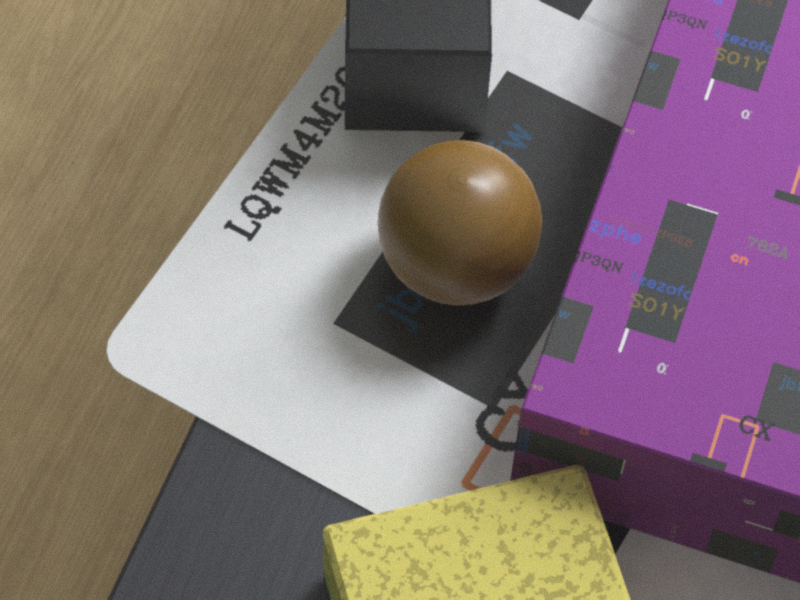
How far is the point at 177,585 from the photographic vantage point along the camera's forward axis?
0.80 metres

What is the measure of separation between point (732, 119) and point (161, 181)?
861 mm

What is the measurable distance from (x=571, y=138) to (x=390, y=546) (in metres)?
0.20

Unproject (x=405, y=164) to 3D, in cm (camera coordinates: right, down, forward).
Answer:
(0.2, -4.6, 82.7)

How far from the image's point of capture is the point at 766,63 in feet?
2.72

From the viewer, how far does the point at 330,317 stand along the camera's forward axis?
84.8 cm

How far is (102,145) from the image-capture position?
5.404 feet

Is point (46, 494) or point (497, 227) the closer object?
point (497, 227)

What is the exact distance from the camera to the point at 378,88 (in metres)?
0.86

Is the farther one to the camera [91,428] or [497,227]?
[91,428]

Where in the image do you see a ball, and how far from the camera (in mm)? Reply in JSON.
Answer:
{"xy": [459, 222], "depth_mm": 806}

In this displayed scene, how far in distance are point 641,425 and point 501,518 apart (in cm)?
5.4

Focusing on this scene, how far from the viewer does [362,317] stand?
84.8 centimetres

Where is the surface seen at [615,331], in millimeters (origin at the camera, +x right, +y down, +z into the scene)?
(69, 10, 778)

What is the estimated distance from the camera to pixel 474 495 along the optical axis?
2.534 feet

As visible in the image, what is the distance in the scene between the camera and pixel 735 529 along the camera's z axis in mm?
784

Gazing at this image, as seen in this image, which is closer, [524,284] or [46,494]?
[524,284]

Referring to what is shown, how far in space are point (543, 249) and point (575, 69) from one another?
79mm
